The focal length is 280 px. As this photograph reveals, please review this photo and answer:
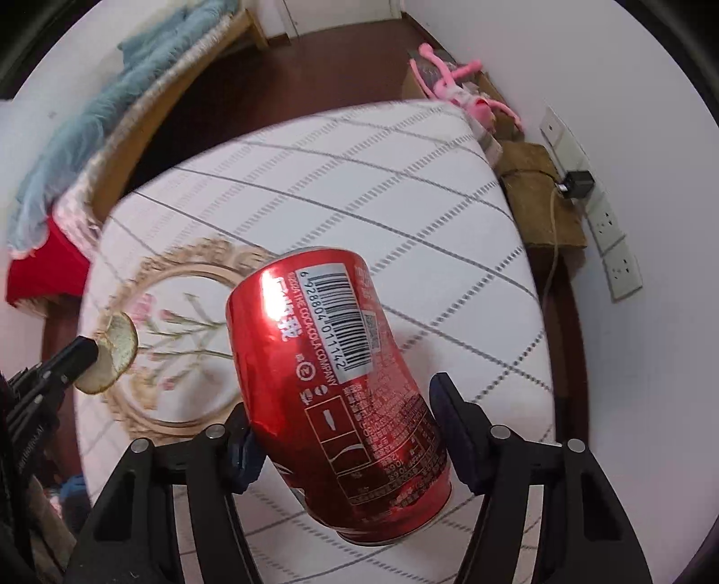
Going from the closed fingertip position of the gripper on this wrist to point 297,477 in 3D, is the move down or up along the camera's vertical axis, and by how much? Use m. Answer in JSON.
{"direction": "down", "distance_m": 0.018}

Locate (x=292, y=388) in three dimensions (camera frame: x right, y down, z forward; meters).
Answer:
(-0.019, 0.024, 0.077)

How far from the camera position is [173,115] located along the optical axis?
3.475 feet

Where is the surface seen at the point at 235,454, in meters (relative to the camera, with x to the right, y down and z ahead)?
(-0.036, 0.044, 0.068)

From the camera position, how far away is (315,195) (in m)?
0.224

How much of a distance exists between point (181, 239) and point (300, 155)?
152mm

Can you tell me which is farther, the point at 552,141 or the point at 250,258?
the point at 552,141

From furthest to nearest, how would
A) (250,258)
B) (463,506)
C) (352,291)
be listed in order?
(250,258), (463,506), (352,291)

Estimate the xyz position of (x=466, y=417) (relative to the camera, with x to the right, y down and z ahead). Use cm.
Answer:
(3.5, 3.6, 7.9)

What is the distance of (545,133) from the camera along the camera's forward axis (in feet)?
1.455

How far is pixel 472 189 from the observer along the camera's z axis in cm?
20.0

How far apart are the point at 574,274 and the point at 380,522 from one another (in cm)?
64.0

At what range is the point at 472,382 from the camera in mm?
160

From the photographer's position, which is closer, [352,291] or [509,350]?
[352,291]

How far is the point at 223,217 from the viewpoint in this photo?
0.239 metres

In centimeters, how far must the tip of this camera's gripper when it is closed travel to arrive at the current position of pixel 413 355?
5.6

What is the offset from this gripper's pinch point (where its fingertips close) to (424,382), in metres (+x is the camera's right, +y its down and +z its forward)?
(0.042, 0.012, 0.038)

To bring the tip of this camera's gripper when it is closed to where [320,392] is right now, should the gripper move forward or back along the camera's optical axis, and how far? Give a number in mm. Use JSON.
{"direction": "back", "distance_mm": 53}

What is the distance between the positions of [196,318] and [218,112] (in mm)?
1500

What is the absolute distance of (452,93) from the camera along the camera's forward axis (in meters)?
0.569

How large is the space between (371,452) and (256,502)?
0.513 ft

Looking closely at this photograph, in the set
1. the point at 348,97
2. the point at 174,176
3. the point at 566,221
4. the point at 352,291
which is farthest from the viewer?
the point at 348,97

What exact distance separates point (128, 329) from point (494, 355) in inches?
13.63

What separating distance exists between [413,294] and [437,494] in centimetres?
13.0

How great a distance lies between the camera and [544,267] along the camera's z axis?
0.483 meters

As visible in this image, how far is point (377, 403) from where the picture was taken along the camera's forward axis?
0.080m

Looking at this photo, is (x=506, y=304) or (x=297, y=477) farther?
(x=506, y=304)
